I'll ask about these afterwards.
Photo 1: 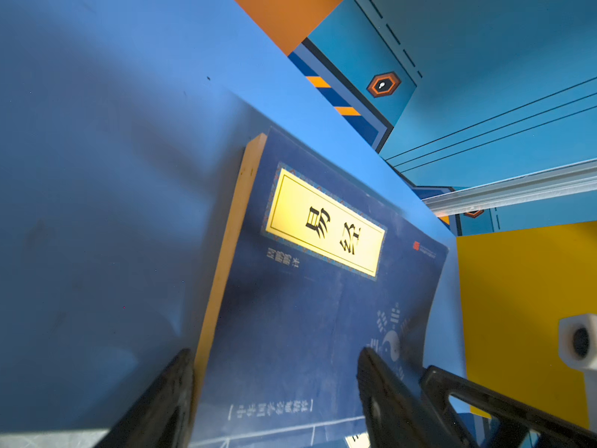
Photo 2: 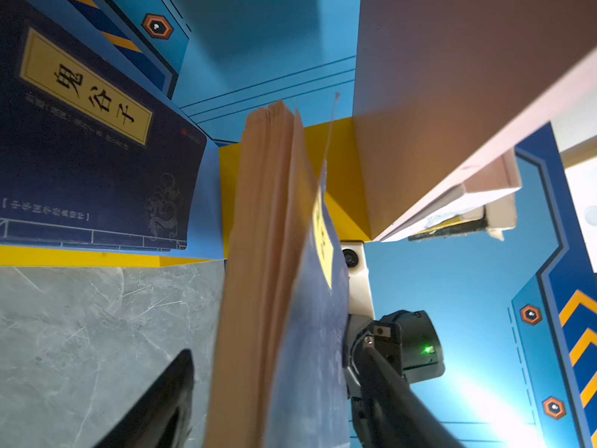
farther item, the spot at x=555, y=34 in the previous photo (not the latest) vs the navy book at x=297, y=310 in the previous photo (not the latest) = spot at x=555, y=34 in the previous photo (not the latest)
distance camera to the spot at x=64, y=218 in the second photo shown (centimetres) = 15
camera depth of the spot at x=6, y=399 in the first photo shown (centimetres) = 6
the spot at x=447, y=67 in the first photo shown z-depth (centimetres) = 36
